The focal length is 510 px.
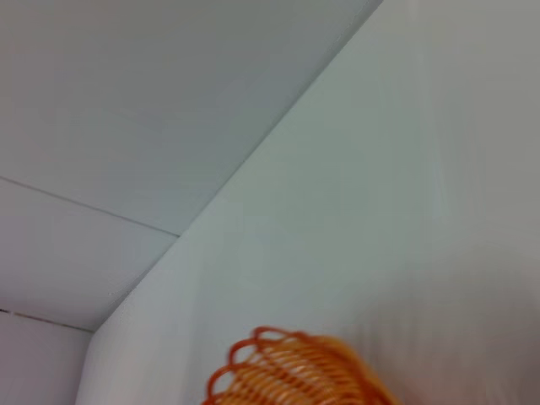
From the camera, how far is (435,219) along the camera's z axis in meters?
0.24

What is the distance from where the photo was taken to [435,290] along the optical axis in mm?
228

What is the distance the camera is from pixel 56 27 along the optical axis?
0.37 meters

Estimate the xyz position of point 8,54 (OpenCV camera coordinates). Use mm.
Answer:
(-203, -113, 391)

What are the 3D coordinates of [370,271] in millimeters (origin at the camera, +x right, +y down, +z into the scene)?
(51, 36, 273)

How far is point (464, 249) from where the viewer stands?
22.2 cm

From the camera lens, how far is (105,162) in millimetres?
500

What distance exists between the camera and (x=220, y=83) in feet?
1.38

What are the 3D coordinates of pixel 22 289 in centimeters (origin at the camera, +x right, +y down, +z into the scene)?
(-36.5, 12.4, 74.4)

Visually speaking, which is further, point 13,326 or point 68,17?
point 13,326

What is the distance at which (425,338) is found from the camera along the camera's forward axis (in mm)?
224

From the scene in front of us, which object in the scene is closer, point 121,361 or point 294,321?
point 294,321

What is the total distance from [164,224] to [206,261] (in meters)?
0.11

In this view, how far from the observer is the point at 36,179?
525mm

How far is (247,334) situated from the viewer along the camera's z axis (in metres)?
0.37

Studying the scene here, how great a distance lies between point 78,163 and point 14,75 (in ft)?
0.37

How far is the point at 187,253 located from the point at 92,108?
193 mm

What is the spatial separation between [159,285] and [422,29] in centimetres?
43.3

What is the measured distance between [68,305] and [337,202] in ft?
1.96

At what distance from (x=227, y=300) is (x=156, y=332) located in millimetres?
176

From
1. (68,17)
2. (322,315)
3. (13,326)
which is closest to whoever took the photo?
(322,315)

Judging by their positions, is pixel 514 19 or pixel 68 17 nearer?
pixel 514 19

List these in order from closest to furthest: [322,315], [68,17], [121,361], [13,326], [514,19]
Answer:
[514,19]
[322,315]
[68,17]
[121,361]
[13,326]
